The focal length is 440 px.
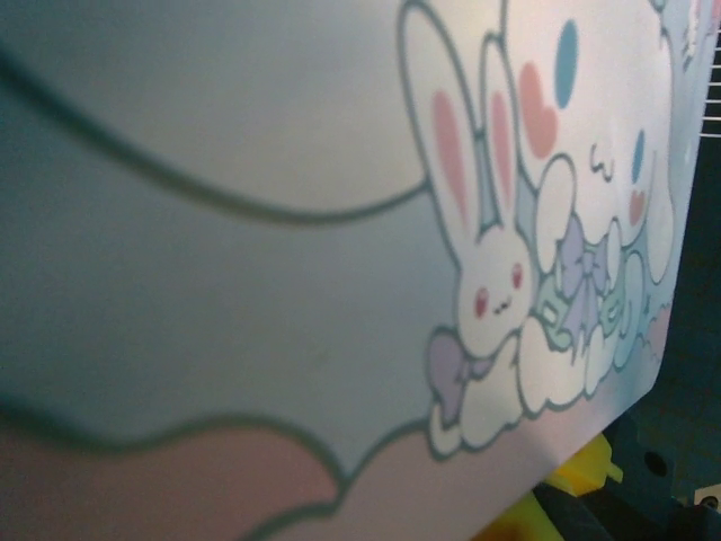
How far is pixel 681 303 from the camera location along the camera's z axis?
52.8 cm

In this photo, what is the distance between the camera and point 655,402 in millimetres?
556

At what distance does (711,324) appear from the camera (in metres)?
0.509

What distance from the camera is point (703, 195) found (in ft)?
1.657

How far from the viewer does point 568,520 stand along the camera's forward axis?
5.7 centimetres

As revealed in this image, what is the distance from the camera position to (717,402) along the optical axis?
20.15 inches

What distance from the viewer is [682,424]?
0.537 m

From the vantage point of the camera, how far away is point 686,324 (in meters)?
0.527
